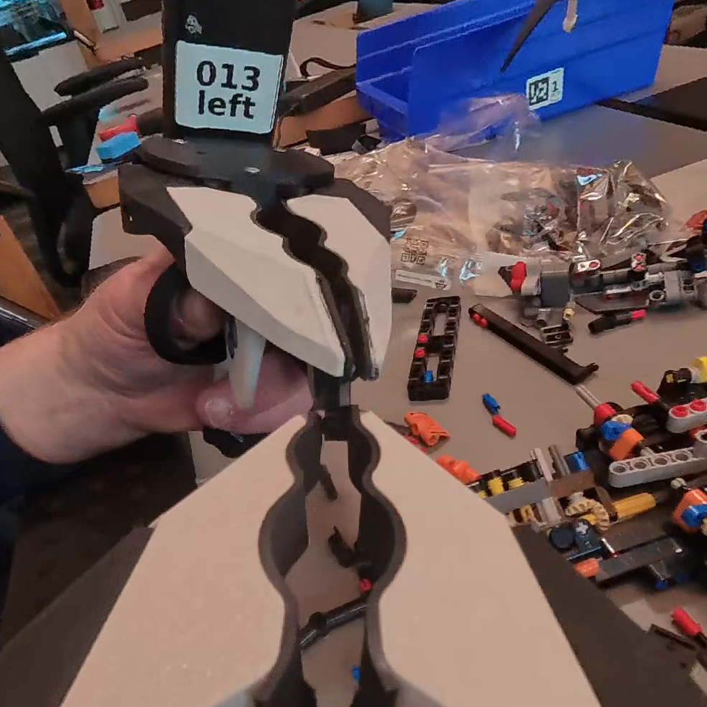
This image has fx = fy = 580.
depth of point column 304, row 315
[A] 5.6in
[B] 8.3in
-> [A] 5.6in
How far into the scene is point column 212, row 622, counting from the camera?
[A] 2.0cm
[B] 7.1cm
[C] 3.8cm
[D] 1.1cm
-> [B] 7.1cm
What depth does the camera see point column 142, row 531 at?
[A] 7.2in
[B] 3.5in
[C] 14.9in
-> [B] 3.5in
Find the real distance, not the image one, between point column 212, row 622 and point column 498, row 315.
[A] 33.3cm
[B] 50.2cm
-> [A] 33.3cm
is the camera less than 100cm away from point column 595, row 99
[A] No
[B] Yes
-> [B] Yes
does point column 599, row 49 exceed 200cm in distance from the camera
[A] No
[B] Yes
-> [A] No
